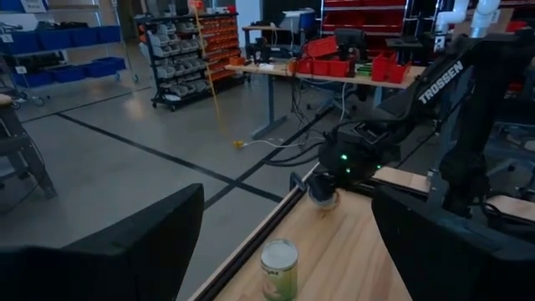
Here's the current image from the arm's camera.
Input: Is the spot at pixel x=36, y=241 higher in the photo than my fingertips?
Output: Nope.
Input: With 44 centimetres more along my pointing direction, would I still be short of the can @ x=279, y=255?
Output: Nope.
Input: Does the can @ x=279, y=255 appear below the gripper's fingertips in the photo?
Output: Yep.
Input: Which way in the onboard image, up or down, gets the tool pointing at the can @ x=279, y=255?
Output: Down.
